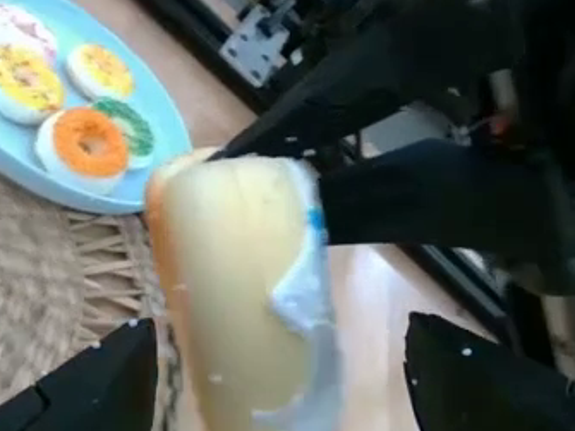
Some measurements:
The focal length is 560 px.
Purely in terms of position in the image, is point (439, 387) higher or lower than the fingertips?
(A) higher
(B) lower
B
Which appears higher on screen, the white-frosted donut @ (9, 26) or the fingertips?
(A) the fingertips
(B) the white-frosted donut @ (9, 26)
B
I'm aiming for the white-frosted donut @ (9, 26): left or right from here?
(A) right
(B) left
B
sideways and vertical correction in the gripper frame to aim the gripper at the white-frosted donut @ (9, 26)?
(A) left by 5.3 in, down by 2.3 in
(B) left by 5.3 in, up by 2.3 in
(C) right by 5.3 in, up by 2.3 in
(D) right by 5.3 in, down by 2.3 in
B
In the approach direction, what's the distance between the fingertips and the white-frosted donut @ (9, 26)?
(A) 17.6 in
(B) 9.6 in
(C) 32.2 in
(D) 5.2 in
B
